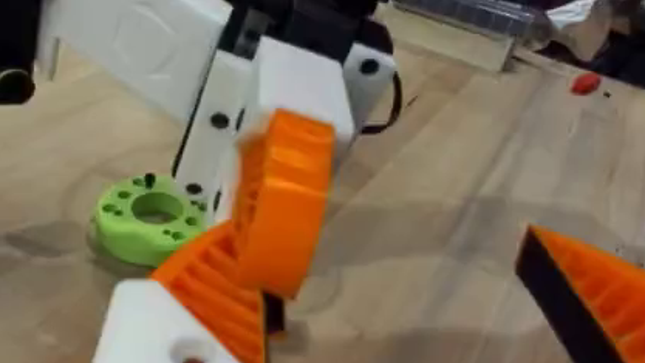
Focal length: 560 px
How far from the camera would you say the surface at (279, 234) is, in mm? 138
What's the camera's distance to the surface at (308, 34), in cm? 22.1
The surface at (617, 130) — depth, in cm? 74.9
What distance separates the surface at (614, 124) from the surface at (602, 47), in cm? 63.1
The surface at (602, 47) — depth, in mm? 1311
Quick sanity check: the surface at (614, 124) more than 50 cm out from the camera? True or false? True.
